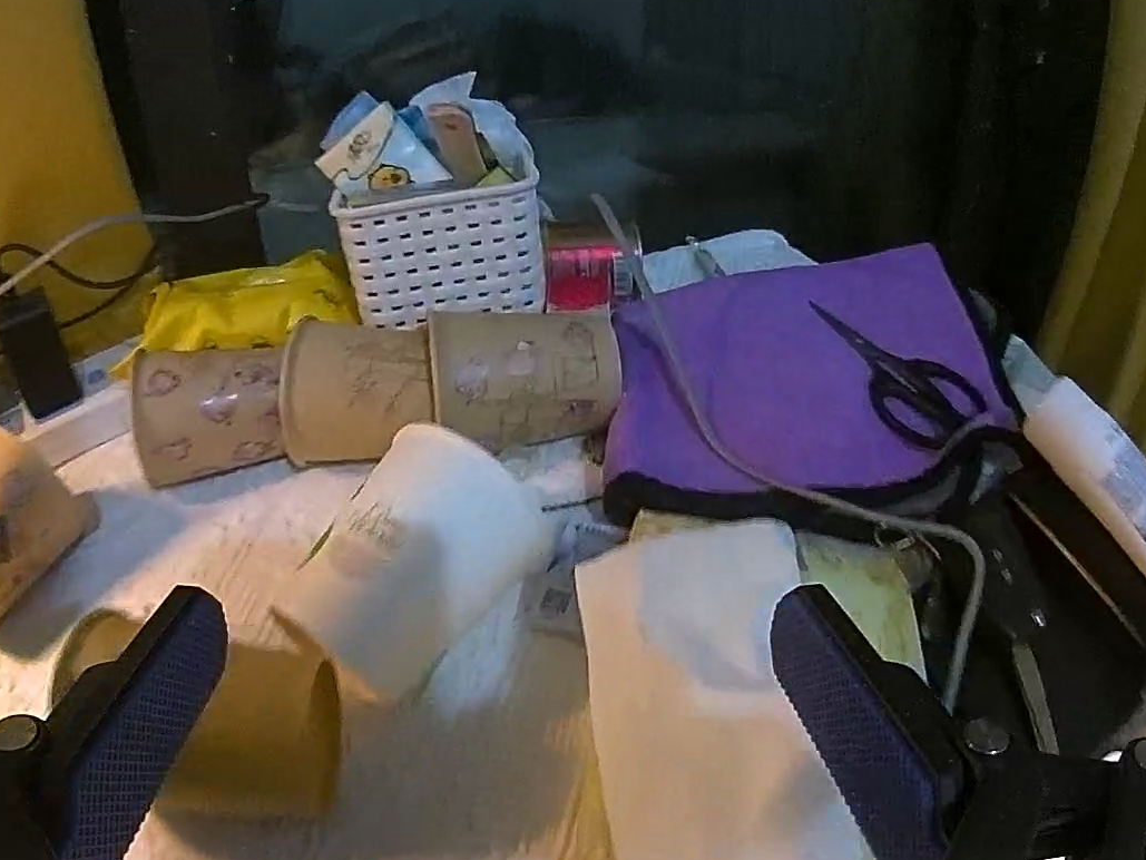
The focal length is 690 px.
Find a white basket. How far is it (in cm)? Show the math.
Pixel: (440, 244)
Edges: (348, 264), (541, 236)
Size in the image = sqrt((541 - 348)^2 + (264 - 236)^2) = 195 px
Real size: about 9.4 cm
Depth = focal length * real size / size in the image = 690 * 9.4 / 195 = 33.3 cm
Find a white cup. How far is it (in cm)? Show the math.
Pixel: (422, 555)
Edges: (347, 504), (479, 618)
Size in the image = sqrt((479 - 347)^2 + (618 - 504)^2) = 174 px
Real size: about 5.7 cm
Depth = focal length * real size / size in the image = 690 * 5.7 / 174 = 22.6 cm
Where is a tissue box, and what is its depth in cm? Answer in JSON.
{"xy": [717, 700], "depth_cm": 14.8}
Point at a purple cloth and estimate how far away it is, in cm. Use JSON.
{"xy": [786, 377], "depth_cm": 29.9}
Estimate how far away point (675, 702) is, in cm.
15.2
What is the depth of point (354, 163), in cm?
32.1
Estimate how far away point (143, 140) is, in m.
0.36
